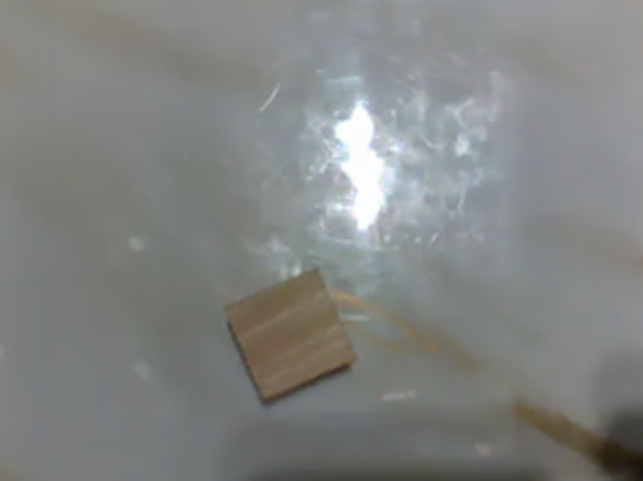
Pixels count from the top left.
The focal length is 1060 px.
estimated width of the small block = 3 centimeters.
